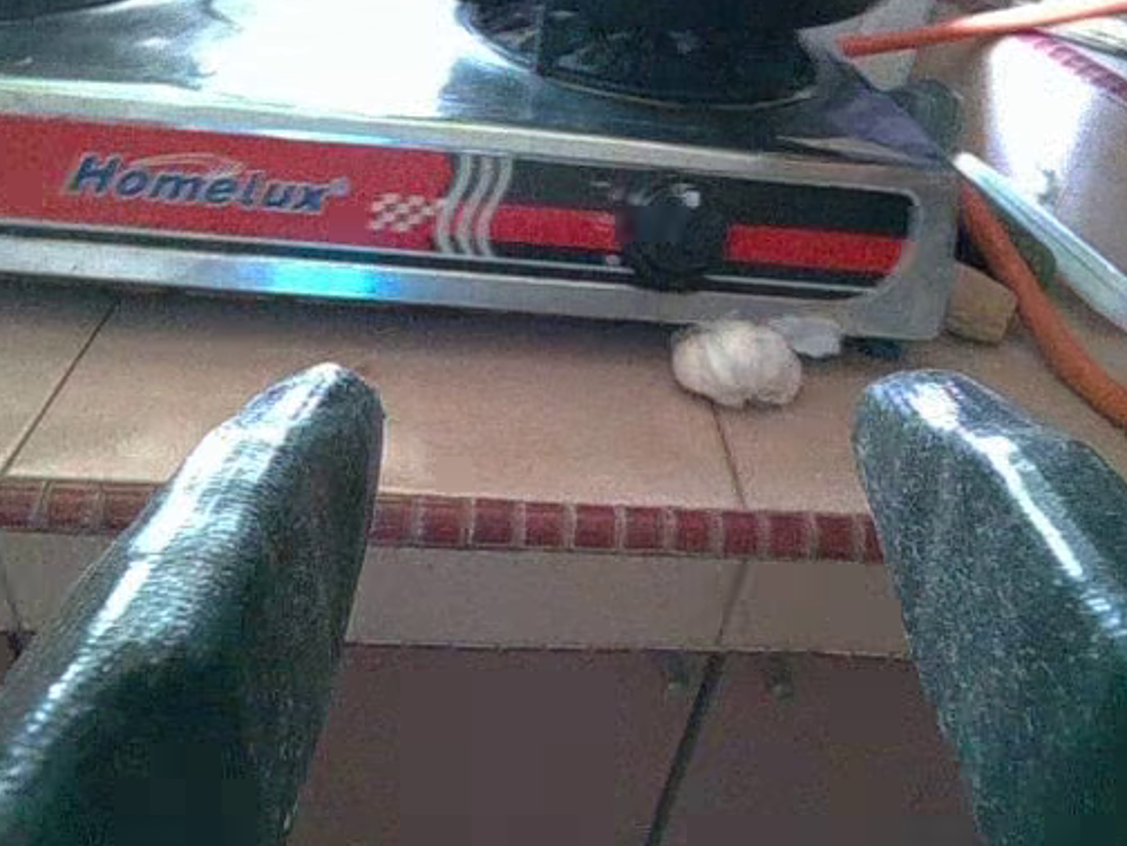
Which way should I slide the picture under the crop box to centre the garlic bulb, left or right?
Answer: Left.
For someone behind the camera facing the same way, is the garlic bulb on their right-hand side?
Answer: Yes.
